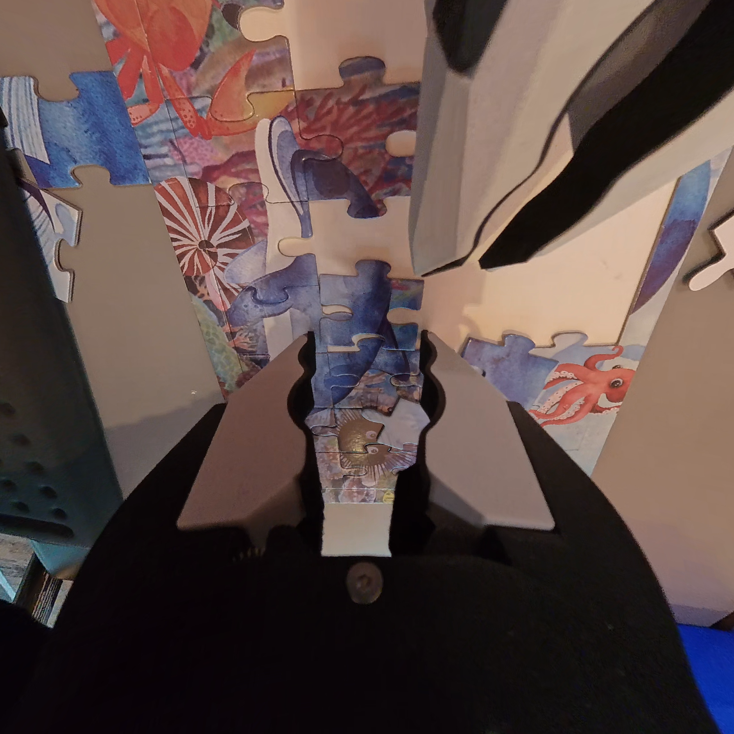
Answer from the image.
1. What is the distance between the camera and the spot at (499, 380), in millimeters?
162 millimeters
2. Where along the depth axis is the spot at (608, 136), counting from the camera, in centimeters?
7 centimeters
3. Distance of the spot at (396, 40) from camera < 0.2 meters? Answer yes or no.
yes
